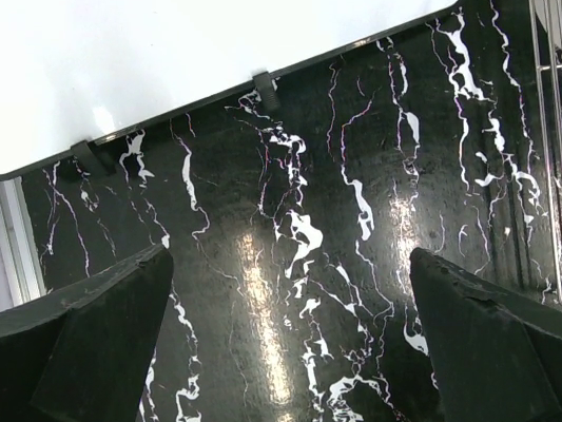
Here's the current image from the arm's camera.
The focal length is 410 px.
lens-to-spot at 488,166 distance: 34.5cm
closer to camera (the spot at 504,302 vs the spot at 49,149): The spot at 504,302
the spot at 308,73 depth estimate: 34.9cm
